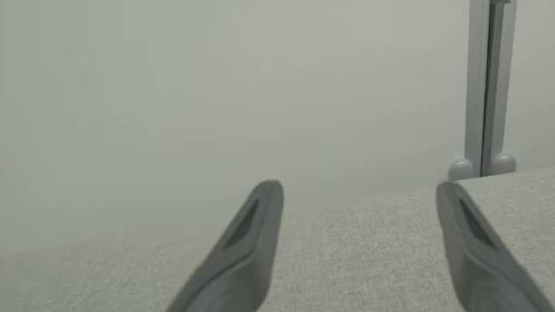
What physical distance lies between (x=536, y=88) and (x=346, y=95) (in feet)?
0.951

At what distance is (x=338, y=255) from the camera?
0.247 meters

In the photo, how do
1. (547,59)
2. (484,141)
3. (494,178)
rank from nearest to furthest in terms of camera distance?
(494,178) → (547,59) → (484,141)

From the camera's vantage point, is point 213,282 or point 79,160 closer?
point 213,282

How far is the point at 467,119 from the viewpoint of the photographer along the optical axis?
563 mm

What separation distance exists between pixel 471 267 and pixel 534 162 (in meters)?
0.637

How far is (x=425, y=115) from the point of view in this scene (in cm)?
56.3

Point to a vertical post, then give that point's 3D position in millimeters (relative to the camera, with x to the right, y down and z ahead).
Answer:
(491, 47), at (307, -160, 534)

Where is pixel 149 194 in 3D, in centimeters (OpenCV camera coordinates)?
(-18.1, 5.7, 63.6)

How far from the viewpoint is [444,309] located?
0.182 m

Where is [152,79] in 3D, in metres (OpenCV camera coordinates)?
(-0.156, -0.099, 0.567)

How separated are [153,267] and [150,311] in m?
0.047

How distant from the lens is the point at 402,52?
0.530 meters

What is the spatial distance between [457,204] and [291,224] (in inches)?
8.63

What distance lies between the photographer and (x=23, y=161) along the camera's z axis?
62.5 centimetres

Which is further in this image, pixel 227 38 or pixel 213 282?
pixel 227 38

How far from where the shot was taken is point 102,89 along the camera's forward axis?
1.893 ft

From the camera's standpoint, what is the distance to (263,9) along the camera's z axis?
1.714 ft
